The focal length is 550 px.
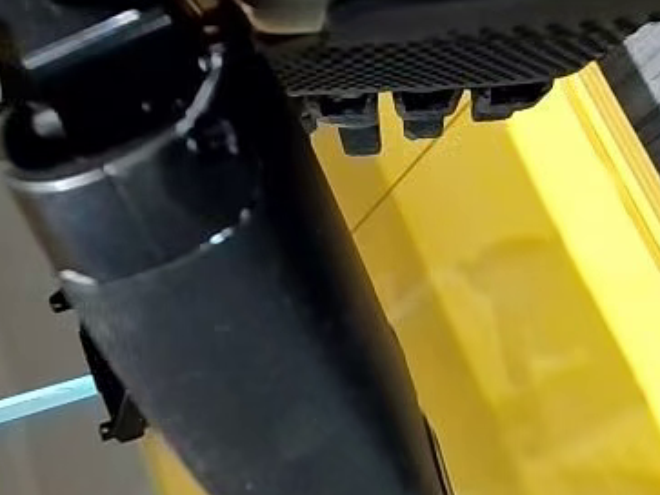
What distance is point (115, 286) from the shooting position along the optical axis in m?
0.06

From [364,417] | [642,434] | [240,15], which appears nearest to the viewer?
[240,15]

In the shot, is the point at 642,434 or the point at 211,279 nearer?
the point at 211,279

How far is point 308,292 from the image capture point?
6.9 cm

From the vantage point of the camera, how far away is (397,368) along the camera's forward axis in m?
0.09

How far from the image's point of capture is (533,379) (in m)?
0.64

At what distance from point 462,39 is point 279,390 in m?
0.05

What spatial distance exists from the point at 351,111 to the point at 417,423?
0.07m

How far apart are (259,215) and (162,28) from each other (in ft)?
0.07

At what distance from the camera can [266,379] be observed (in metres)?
0.07

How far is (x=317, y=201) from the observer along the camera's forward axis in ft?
0.23

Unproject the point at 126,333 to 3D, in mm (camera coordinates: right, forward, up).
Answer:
(-24, 68, -10)

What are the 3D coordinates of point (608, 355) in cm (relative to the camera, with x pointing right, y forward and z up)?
(29.3, 54.8, -11.2)

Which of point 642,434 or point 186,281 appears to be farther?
point 642,434

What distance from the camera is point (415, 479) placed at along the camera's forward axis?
0.09 m

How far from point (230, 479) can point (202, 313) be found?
30mm

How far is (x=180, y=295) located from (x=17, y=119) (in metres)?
0.03

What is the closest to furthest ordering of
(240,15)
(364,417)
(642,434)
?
1. (240,15)
2. (364,417)
3. (642,434)

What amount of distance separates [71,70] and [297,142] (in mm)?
24

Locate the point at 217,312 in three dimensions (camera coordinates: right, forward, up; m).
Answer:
(-0.013, 0.067, -0.008)

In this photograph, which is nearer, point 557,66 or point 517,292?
point 557,66

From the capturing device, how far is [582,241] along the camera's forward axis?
1.833ft

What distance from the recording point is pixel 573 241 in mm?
567
